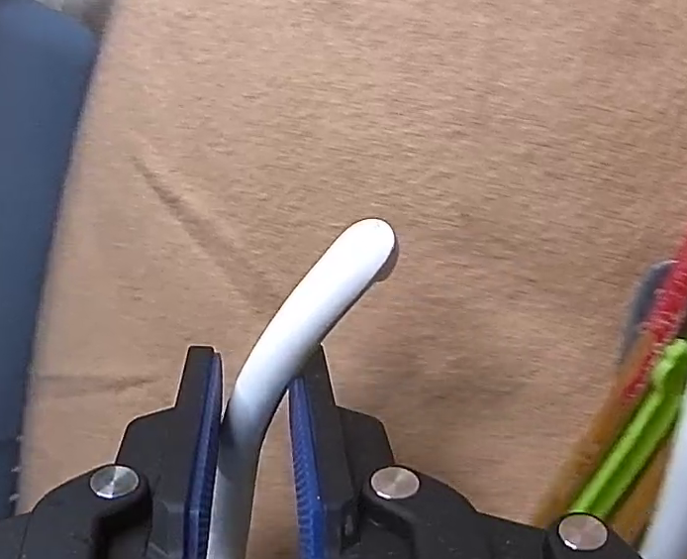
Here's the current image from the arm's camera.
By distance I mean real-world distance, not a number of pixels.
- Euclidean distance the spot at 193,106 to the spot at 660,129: 0.12 m
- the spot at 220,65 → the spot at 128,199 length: 0.05 m
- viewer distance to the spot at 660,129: 0.11 m
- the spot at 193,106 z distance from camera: 0.16 m
